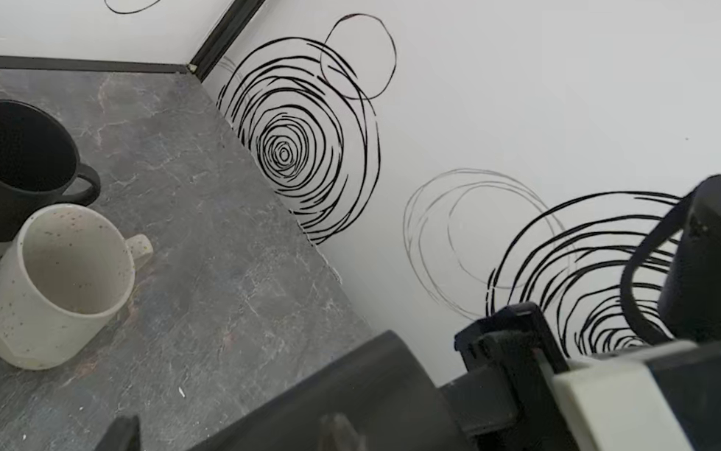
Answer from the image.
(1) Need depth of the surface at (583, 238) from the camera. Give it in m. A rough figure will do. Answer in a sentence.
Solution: Seen from the camera, the surface at (583, 238) lies at a depth of 0.69 metres.
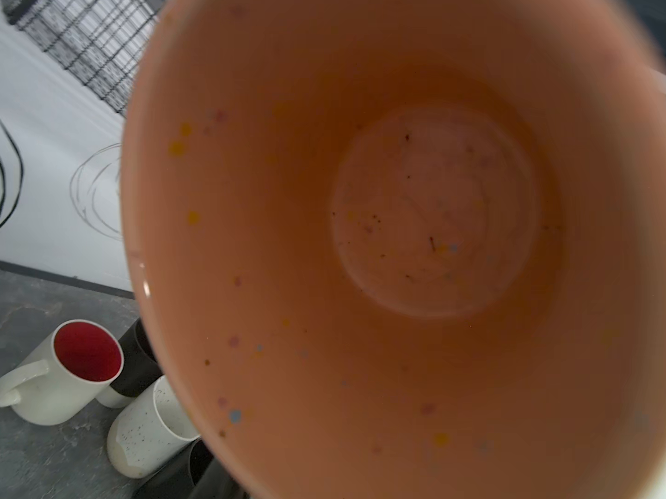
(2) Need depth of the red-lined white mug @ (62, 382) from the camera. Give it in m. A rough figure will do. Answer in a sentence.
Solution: Seen from the camera, the red-lined white mug @ (62, 382) lies at a depth of 0.30 metres.
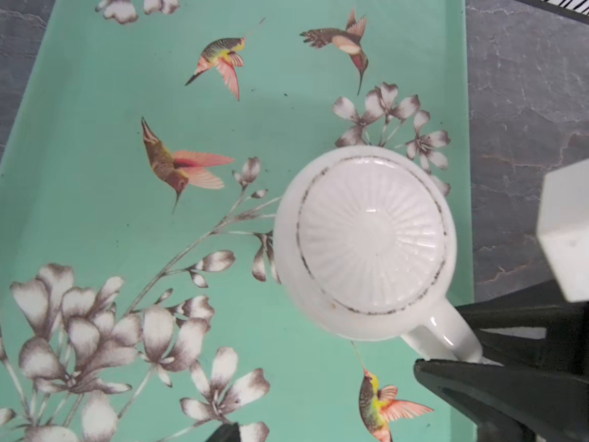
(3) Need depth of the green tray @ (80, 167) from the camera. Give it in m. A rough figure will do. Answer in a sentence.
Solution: Seen from the camera, the green tray @ (80, 167) lies at a depth of 0.27 metres.
